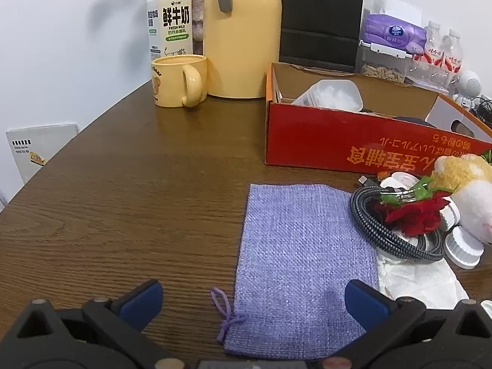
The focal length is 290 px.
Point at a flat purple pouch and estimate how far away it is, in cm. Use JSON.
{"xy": [302, 255], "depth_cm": 19.0}
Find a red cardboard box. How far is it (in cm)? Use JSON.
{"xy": [352, 143], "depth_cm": 27.1}
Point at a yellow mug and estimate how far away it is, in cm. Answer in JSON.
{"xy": [180, 80], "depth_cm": 40.0}
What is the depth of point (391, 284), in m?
0.174
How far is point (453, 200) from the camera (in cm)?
21.0
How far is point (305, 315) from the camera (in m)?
0.160
